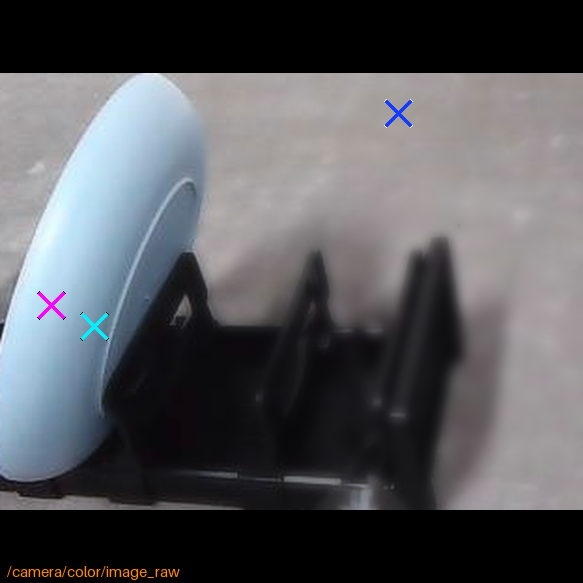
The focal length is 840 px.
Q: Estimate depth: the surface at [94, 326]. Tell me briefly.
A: About 33.5 centimeters from the camera.
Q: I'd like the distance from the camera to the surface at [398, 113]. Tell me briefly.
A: It's about 66.5 centimeters away.
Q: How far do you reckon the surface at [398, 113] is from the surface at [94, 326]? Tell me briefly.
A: About 39.8 centimeters.
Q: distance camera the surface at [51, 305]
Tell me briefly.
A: Somewhere near 31.6 centimeters.
